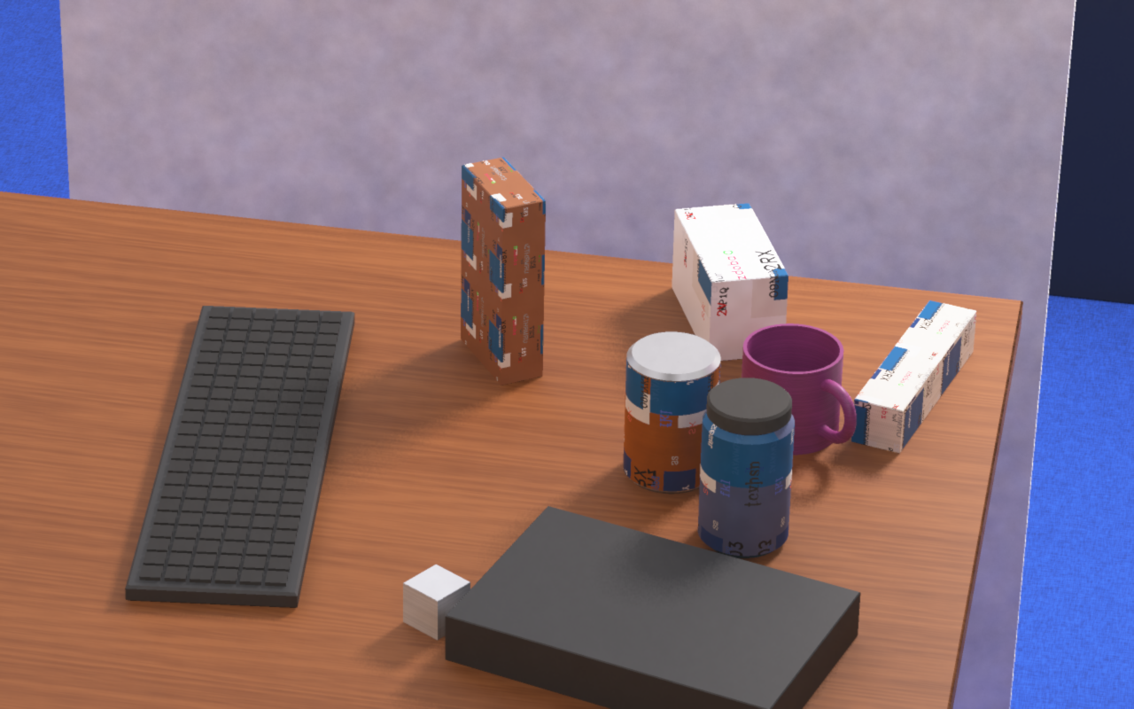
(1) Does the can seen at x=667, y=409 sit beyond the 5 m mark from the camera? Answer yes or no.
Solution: no
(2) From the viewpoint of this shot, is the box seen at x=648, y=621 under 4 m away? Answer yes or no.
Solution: yes
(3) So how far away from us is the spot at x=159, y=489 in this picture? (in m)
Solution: 3.03 m
